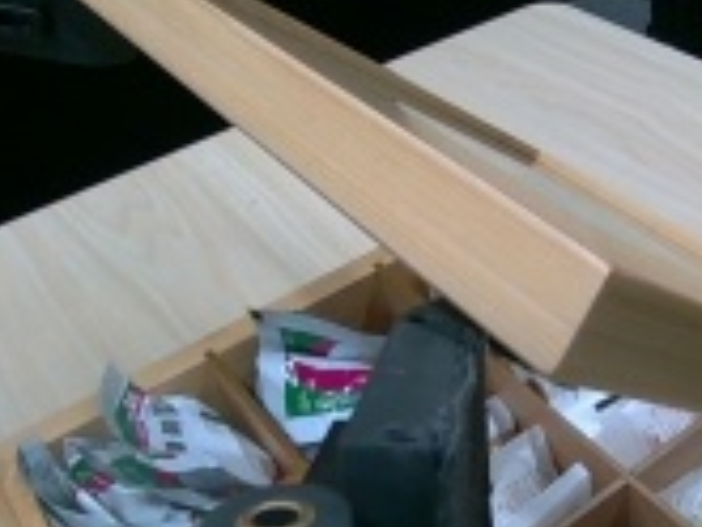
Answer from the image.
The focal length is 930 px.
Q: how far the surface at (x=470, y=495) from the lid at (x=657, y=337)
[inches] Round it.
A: about 1 in
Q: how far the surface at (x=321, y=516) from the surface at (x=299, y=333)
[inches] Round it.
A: about 10 in
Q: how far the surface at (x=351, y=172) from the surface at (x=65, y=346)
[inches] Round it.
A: about 16 in
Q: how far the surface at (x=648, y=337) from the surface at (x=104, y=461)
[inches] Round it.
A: about 10 in
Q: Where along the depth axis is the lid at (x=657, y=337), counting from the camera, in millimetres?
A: about 84 mm
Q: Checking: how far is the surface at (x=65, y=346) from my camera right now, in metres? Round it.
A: about 0.48 m
